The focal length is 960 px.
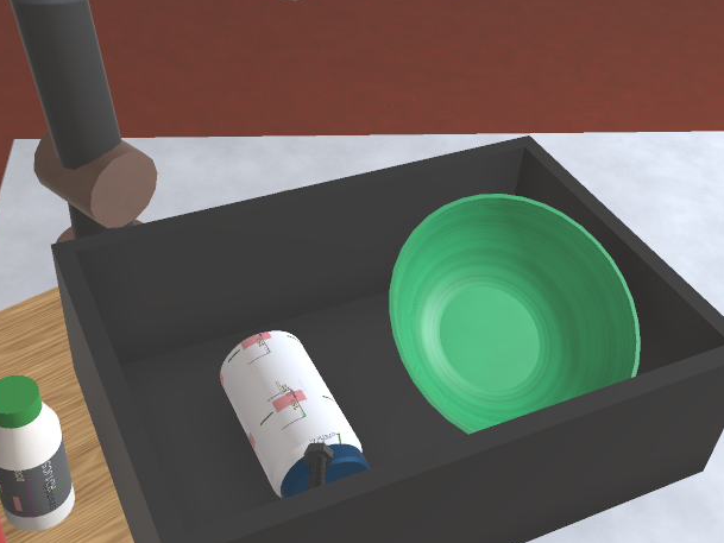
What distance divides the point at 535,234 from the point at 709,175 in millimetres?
371

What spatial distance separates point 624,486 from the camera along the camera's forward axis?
63.9 centimetres

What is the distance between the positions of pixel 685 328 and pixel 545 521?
0.516 feet

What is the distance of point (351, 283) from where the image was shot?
0.770m

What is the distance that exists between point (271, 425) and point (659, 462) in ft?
0.842

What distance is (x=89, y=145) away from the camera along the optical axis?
0.679 m

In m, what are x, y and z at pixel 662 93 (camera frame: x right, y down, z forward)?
(0.848, -0.503, 2.736)

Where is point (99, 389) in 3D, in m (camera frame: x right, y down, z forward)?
(-0.156, 0.070, 0.569)

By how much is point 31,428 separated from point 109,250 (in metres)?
0.138

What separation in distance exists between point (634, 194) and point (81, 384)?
21.56 inches

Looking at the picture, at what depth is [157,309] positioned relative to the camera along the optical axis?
69.5 centimetres

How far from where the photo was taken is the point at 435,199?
0.753 meters

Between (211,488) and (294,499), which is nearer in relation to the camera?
(294,499)

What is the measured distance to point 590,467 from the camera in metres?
0.599

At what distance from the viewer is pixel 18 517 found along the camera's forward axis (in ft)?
1.958

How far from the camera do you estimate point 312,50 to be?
2.795m

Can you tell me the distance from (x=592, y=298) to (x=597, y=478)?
128 mm

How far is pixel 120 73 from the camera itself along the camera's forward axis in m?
2.629

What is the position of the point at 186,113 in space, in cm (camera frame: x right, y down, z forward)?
(-45.9, -41.2, 249.6)
